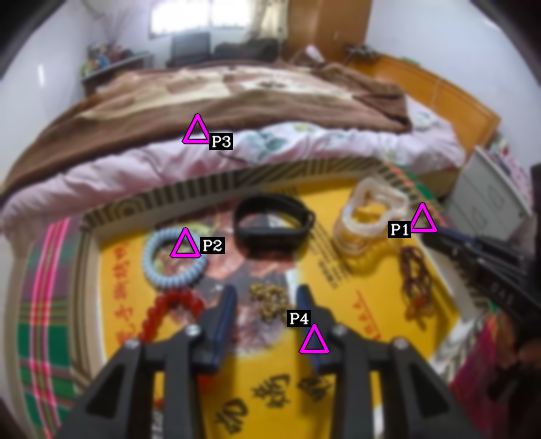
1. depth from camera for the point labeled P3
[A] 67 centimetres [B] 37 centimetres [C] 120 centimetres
B
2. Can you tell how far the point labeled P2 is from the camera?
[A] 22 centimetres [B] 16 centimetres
B
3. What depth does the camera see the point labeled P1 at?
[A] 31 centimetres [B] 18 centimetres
B
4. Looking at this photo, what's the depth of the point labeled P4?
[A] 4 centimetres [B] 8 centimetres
B
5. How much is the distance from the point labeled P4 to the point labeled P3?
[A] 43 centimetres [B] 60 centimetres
A
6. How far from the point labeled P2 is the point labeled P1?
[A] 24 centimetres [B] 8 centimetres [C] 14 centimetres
A
